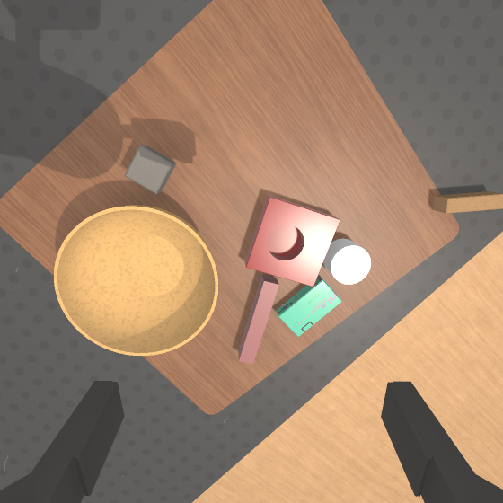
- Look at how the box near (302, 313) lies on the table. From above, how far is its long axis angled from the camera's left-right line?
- 42 deg.
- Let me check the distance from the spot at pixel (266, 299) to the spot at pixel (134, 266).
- 13.3 centimetres.
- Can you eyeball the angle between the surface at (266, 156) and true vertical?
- 90 deg.
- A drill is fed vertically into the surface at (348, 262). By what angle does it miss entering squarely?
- 0 deg.
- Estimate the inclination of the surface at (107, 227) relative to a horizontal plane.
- 51 deg.
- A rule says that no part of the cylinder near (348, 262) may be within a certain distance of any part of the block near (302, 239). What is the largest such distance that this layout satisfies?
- 0.4 centimetres.
